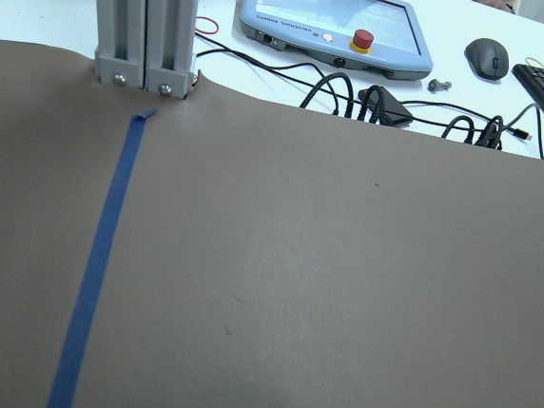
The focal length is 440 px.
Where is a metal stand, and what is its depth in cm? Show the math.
Position in the image: (146, 35)
Edge pixels: (98, 47), (192, 49)
Apparent size = sqrt((192 - 98)^2 + (49 - 47)^2) = 94 px
Physical size ≈ 6.5 cm
Distance = focal length * physical size / apparent size = 440 * 6.5 / 94 = 30.4 cm
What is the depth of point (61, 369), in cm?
20.6
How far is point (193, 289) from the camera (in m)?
0.250
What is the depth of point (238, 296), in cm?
25.6
